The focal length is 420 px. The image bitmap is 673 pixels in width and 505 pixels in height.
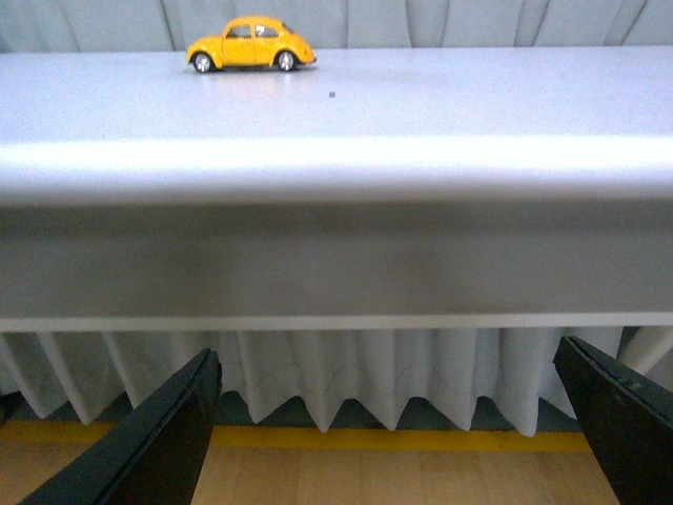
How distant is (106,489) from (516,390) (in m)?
0.87

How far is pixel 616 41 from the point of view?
21.69 inches

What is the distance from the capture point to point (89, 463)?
0.212 ft

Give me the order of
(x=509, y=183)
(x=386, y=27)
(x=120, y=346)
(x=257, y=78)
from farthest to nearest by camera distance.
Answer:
(x=120, y=346) → (x=386, y=27) → (x=257, y=78) → (x=509, y=183)

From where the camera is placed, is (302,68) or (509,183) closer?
(509,183)

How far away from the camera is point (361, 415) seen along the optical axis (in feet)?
2.86

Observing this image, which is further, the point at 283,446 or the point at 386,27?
the point at 283,446

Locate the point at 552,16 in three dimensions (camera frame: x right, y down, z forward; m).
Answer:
(0.260, -0.291, 0.500)

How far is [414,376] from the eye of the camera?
0.85m

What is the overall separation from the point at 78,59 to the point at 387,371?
26.79 inches

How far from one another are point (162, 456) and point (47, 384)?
3.255 ft

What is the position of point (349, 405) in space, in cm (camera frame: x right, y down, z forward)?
(2.7, 31.1, 87.8)

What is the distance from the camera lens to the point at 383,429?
86.3cm

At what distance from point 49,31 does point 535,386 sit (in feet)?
3.13

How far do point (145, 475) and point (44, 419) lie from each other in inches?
41.12

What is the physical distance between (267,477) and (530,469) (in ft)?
1.66

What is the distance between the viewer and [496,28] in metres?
0.54

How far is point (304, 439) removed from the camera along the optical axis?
0.85 m

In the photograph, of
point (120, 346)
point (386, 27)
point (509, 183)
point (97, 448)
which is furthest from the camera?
point (120, 346)

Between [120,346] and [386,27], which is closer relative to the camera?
[386,27]

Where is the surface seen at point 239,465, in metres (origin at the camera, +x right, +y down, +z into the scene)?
(-0.192, 0.410, 0.820)

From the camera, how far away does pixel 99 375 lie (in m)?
0.84

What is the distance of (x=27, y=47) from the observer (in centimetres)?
53.8
